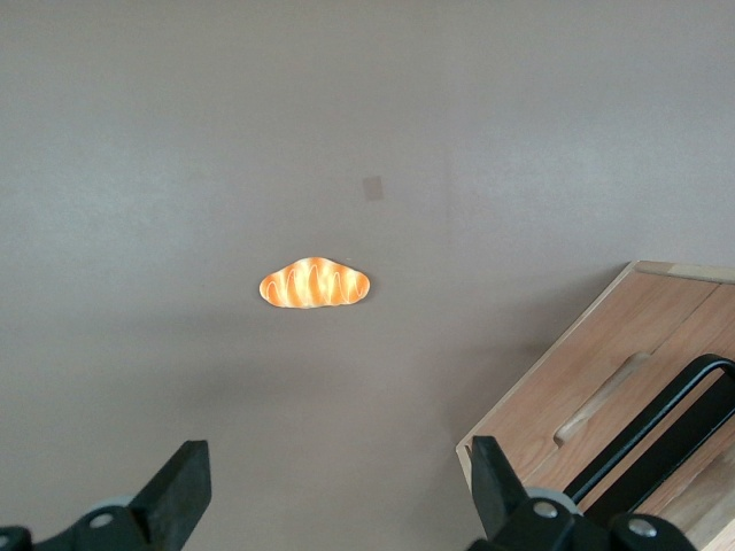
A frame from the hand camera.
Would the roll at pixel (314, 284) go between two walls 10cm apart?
yes
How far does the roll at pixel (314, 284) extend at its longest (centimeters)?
13.1cm
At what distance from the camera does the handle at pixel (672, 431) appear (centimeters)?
31.9cm
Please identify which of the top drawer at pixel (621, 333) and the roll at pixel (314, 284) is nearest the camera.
the top drawer
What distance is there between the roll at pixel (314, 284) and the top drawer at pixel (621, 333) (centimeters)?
33.7cm
